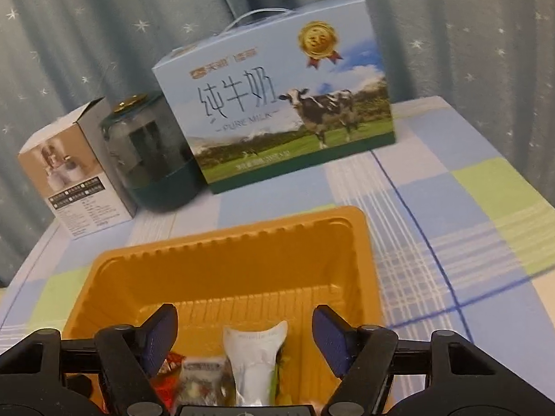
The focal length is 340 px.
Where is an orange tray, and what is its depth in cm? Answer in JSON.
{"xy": [249, 277], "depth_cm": 31.3}
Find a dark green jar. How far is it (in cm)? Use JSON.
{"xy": [157, 167], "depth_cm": 45.4}
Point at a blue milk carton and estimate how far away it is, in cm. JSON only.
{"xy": [285, 92], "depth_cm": 40.1}
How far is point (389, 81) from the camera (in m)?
0.555
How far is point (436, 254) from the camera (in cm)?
28.3
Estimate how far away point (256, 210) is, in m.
0.437
